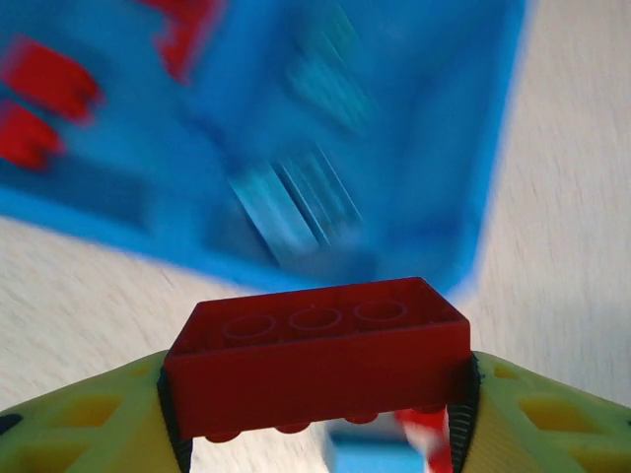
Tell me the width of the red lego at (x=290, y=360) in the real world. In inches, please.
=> 1.2
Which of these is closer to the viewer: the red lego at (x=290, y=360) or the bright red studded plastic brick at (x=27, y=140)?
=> red lego
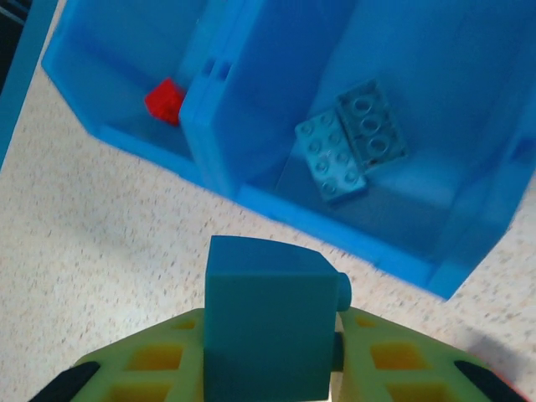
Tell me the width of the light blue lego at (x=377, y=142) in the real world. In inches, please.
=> 1.3
